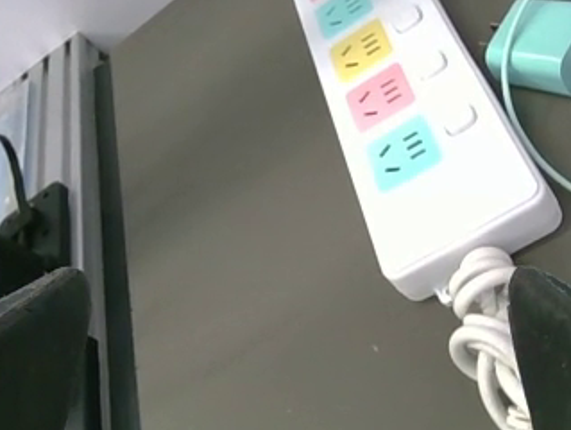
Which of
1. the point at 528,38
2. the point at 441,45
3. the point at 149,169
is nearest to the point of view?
the point at 528,38

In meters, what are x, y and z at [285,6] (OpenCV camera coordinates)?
(0.000, -0.154, 0.511)

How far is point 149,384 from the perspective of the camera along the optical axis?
0.401 m

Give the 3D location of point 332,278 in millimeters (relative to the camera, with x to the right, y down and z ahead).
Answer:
(24, 32, 361)

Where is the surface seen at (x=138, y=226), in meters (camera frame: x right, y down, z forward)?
(-0.099, 0.007, 0.480)

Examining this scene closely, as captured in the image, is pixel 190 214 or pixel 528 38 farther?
pixel 190 214

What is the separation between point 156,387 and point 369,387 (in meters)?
0.136

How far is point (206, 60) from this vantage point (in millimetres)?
537

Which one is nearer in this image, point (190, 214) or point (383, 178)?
point (383, 178)

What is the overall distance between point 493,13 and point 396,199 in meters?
0.140

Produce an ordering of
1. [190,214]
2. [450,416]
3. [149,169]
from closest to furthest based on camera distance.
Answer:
[450,416]
[190,214]
[149,169]

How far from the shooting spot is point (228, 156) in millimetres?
461

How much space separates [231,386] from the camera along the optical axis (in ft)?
1.200

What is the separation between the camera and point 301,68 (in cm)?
46.2

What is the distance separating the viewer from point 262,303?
0.381 metres

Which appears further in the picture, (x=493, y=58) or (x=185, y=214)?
(x=185, y=214)

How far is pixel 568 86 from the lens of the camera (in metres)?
0.318

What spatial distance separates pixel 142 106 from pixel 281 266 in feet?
0.770

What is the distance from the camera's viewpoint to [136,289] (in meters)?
0.448

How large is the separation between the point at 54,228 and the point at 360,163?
0.266 m

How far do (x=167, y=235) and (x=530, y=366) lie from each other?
34.6 centimetres

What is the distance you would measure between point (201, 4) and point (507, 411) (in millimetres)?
435

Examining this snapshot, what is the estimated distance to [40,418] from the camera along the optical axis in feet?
0.408
